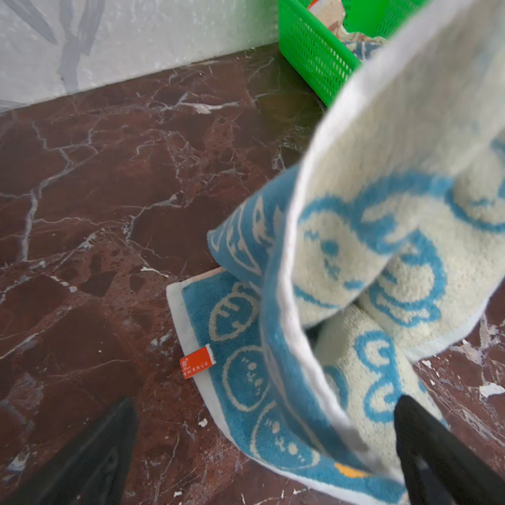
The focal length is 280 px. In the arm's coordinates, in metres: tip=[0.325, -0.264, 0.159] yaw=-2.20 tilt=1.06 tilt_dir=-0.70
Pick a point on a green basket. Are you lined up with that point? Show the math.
Green basket: pixel (313, 49)
Going straight down, the gripper lands at: (240, 436)
Error right in the picture ≈ 0.084 m
Error up in the picture ≈ 0.432 m
Picture right, in the arm's axes = (cos(yaw), sin(yaw)) = (cos(-2.20), sin(-2.20)) = (-0.589, -0.808)
Picture up, in the arm's axes = (-sin(yaw), cos(yaw)) = (0.808, -0.589)
Move = error right × picture right + error up × picture up = 0.084 × (-0.589, -0.808) + 0.432 × (0.808, -0.589) = (0.300, -0.322) m
Target = tip + move = (0.325, -0.264) + (0.300, -0.322) = (0.625, -0.586) m
Distance to move = √(0.300² + (-0.322)²) = 0.440 m
Lined up (within 0.02 m)? 0.440 ≥ 0.02, so no
